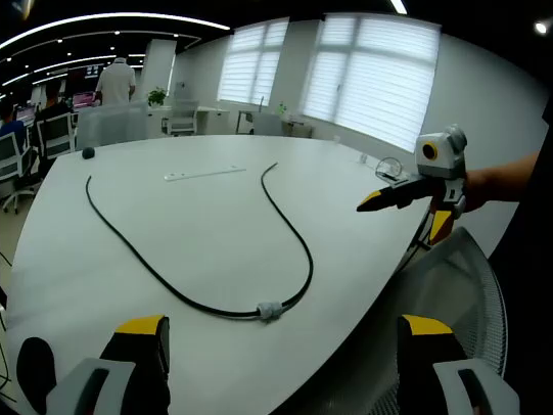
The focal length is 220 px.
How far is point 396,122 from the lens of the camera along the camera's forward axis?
2.183 metres

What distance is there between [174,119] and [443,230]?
3767 millimetres

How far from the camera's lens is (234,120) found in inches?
153.81

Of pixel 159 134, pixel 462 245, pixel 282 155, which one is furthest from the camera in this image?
pixel 159 134

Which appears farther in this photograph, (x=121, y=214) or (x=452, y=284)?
(x=121, y=214)

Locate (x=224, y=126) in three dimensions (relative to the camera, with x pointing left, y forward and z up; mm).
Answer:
(992, 3851, 1557)

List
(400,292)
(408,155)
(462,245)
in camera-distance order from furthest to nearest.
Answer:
(408,155), (400,292), (462,245)

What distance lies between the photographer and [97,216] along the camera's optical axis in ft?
1.168

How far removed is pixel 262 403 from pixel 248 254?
251 millimetres

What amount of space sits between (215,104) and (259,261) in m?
5.414

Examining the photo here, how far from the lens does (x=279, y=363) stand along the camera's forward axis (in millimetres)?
202

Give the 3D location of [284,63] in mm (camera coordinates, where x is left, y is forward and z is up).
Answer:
(-122, 3182, 2514)

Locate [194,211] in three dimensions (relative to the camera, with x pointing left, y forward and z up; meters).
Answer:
(0.182, 0.458, -0.006)

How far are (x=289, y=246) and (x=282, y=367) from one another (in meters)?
0.243

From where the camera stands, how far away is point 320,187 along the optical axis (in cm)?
76.6

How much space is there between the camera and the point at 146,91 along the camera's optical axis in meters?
4.499

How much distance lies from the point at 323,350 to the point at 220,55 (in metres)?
6.056

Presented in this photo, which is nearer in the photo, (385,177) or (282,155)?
(282,155)

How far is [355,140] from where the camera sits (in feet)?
8.622

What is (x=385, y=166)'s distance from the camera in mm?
1644

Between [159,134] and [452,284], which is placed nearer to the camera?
[452,284]

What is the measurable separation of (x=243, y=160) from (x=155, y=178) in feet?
1.271

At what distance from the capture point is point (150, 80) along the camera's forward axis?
447.9 centimetres
